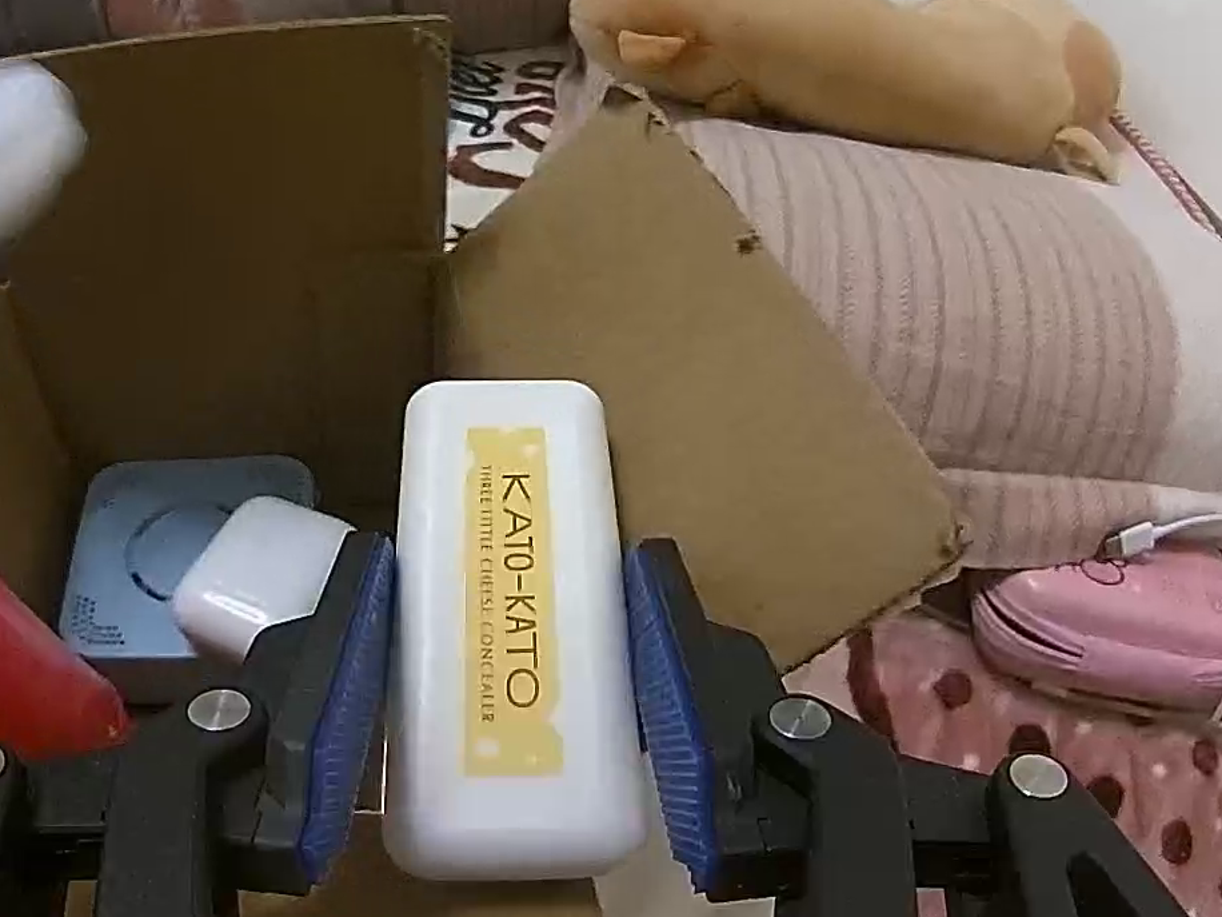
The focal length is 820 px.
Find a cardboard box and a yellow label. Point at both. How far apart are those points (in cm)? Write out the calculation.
Cardboard box: pixel (235, 280), depth ≈ 22.6 cm
Yellow label: pixel (510, 738), depth ≈ 10.0 cm
Difference in the image plane ≈ 10.4 cm
Depth difference = 22.6 - 10.0 = 12.6 cm
Distance = sqrt(difference in the image plane^2 + depth difference^2) = sqrt(10.4^2 + 12.6^2) = 16.3 cm
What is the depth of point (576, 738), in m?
0.10
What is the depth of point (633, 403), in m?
0.15
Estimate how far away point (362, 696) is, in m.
0.09
